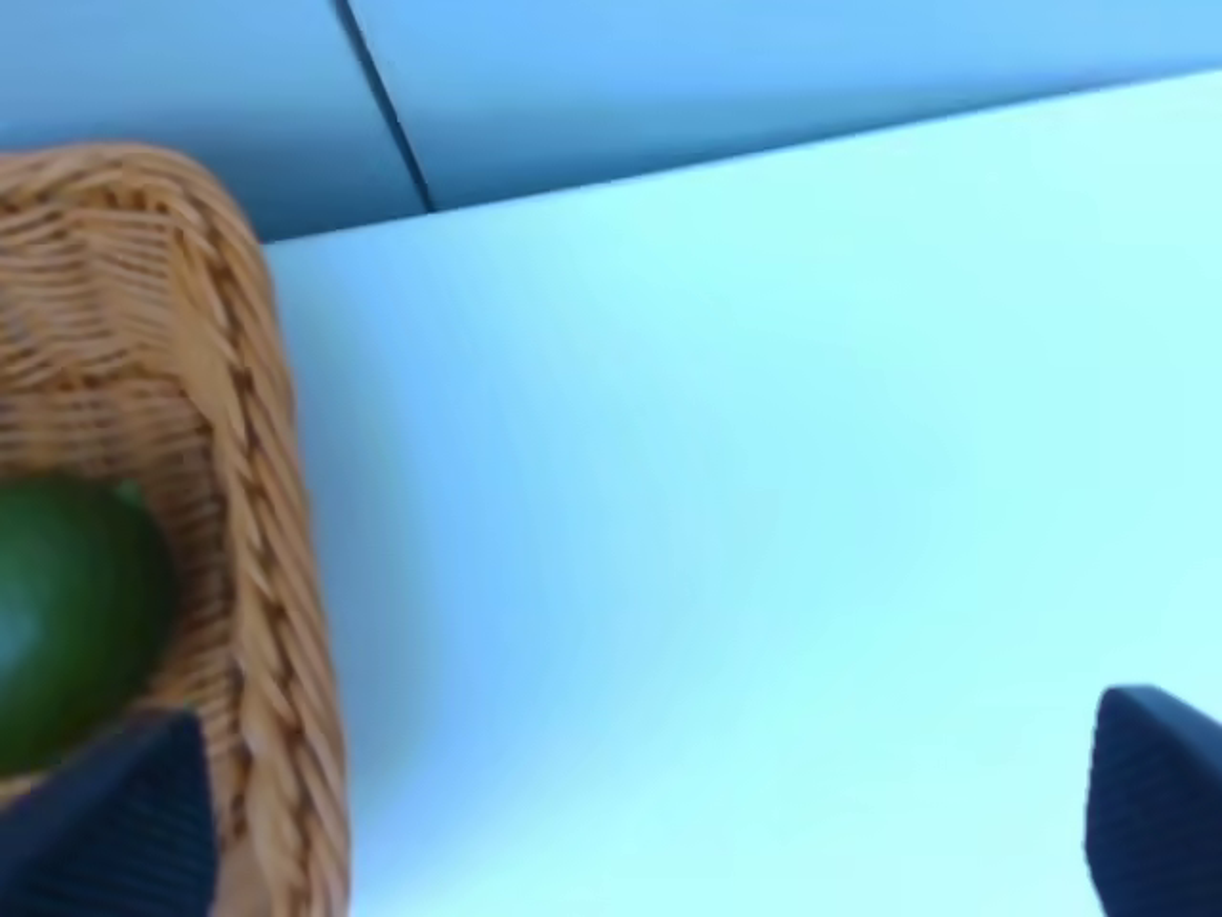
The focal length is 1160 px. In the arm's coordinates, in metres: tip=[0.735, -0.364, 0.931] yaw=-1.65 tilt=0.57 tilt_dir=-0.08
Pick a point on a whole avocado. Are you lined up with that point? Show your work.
Whole avocado: at (56, 614)
Spot straight below the gripper: (599, 694)
Offset right in the picture ≈ -0.124 m
Offset up in the picture ≈ 0.021 m
Picture right, in the arm's axes = (cos(yaw), sin(yaw)) = (cos(-1.65), sin(-1.65)) = (-0.079, -0.997)
Picture up, in the arm's axes = (-sin(yaw), cos(yaw)) = (0.997, -0.079)
Move = offset right × picture right + offset up × picture up = -0.124 × (-0.079, -0.997) + 0.021 × (0.997, -0.079) = (0.031, 0.122) m
Target = tip + move = (0.735, -0.364) + (0.031, 0.122) = (0.766, -0.242) m
Distance to move = √(0.031² + 0.122²) = 0.126 m
Lined up (within 0.02 m)? 0.126 ≥ 0.02, so no
